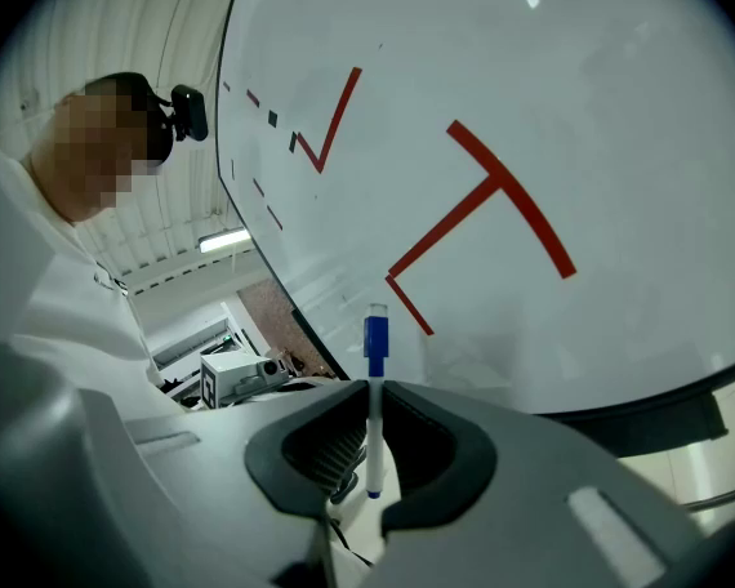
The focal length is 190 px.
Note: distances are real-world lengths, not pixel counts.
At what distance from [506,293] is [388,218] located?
0.380 ft

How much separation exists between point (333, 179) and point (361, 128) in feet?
0.215

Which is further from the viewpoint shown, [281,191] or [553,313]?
[281,191]

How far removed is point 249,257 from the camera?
2.703 m

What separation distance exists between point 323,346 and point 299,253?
0.265 m

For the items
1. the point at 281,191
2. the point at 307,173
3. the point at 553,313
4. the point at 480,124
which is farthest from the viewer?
the point at 281,191

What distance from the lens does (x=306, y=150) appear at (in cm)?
19.2

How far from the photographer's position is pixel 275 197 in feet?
0.985

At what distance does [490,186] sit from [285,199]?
28.9 cm

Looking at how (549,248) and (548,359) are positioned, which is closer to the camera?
(549,248)

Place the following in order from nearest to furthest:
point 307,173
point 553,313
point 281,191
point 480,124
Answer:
point 480,124
point 553,313
point 307,173
point 281,191

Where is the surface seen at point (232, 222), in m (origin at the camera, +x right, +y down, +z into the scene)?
(-1.623, -0.834, 1.993)

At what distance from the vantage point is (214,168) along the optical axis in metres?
1.303

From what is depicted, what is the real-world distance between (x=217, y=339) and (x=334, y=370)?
2358 millimetres

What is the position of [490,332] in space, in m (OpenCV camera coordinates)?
(0.106, 0.034, 0.149)

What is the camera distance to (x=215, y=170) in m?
1.334

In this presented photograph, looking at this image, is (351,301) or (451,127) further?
(351,301)

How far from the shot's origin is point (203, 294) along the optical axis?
6.904ft

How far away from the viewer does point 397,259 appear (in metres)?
0.184

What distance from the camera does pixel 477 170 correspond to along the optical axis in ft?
0.322

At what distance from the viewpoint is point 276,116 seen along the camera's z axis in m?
0.195

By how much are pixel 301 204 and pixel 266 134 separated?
13.8cm

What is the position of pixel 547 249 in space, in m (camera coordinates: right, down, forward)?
(0.111, -0.026, 0.092)
